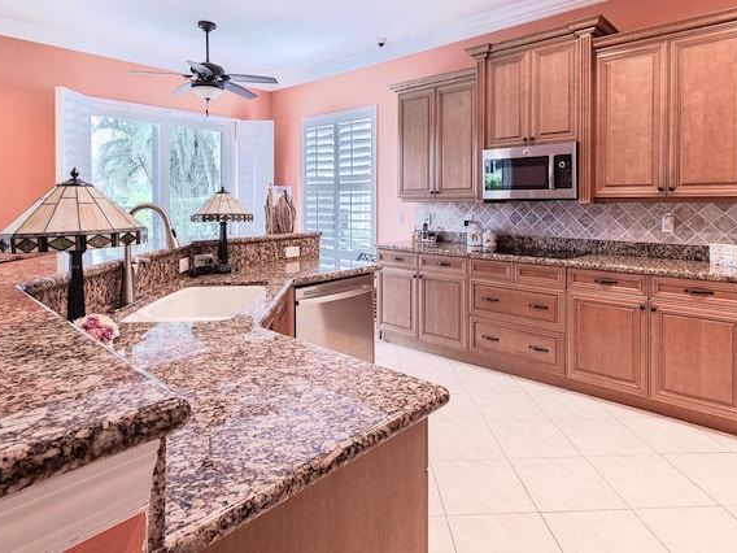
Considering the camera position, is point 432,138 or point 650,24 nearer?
point 650,24

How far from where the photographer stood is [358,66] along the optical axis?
570cm

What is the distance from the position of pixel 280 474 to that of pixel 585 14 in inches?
170

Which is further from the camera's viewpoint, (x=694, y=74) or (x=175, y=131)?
(x=175, y=131)

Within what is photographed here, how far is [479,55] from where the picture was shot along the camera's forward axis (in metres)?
4.12

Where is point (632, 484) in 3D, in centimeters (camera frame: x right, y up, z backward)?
(123, -97, -244)

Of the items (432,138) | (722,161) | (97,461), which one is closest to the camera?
(97,461)

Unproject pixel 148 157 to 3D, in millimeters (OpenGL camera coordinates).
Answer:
(-2427, 1310, -5877)

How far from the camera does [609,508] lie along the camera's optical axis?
226 cm

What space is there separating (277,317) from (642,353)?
7.44 ft

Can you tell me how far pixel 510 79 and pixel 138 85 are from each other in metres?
3.91

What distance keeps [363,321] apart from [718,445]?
6.87 feet

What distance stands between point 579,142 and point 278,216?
215 centimetres

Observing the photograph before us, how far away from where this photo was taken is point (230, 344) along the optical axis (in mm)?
1551

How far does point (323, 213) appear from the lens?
6133 mm

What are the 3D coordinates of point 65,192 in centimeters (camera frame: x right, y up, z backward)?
(-78, 22, -137)

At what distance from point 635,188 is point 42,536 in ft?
12.1

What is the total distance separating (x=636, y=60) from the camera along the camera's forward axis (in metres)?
3.39

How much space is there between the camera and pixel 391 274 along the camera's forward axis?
473cm

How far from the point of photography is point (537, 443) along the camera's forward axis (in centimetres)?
289

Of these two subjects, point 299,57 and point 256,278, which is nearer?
point 256,278

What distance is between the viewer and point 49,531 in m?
0.46

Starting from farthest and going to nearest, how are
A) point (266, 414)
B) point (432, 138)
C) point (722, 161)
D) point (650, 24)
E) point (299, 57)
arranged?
point (299, 57) > point (432, 138) > point (650, 24) > point (722, 161) > point (266, 414)
